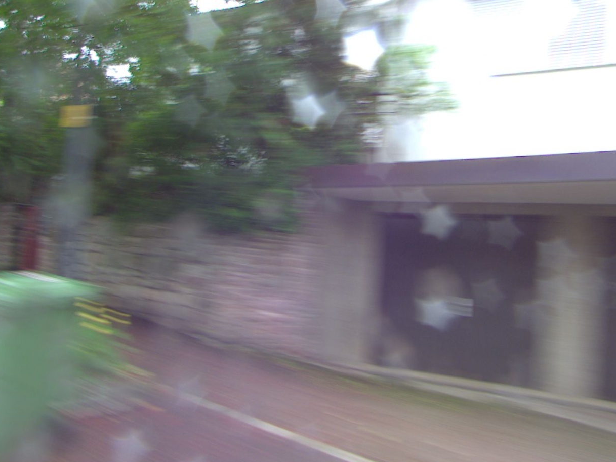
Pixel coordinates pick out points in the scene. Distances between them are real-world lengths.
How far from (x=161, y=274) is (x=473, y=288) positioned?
185 inches

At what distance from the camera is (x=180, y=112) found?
782 centimetres

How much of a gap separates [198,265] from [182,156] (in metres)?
1.67

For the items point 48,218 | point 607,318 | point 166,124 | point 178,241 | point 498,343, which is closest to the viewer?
point 607,318

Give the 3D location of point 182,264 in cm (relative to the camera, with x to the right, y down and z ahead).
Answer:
(-190, 49, 751)

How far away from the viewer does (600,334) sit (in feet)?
21.4

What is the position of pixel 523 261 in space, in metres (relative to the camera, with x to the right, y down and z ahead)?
(2.98, 0.41, 6.94)

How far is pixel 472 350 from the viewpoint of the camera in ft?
23.3

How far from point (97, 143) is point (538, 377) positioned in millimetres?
7747

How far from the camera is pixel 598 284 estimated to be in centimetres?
661

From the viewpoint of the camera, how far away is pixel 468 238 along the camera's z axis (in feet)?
23.9

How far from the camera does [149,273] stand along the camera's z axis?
314 inches

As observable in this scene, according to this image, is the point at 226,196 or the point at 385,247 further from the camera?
the point at 385,247

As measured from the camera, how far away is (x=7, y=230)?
428 inches

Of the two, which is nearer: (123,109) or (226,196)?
(226,196)

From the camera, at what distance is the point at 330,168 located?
859 cm

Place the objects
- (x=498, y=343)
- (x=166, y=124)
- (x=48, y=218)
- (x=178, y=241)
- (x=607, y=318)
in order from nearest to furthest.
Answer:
(x=607, y=318) < (x=498, y=343) < (x=178, y=241) < (x=166, y=124) < (x=48, y=218)

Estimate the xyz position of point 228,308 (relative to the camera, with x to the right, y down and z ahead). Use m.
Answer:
(-1.13, 1.05, 6.95)

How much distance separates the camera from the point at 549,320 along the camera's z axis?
22.3 ft

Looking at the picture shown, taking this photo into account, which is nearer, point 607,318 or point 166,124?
point 607,318

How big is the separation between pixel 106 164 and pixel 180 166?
1.96 m

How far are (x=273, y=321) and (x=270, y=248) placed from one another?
103cm

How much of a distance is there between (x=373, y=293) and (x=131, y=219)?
13.7ft
